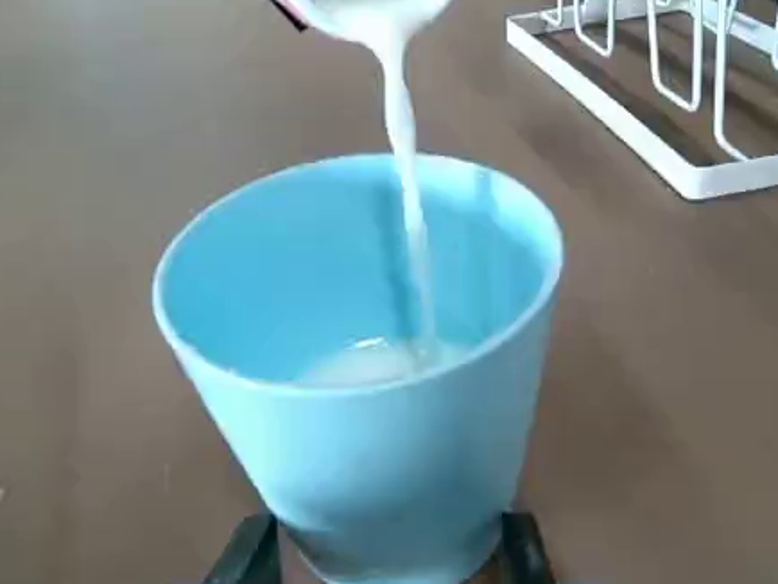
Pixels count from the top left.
- how far do the fingers have to go forward to get to the blue cup @ x=363, y=364
- 2.2 centimeters
- hand lined up w/ the blue cup @ x=363, y=364 to within 2 centimeters? (Y/N)
- N
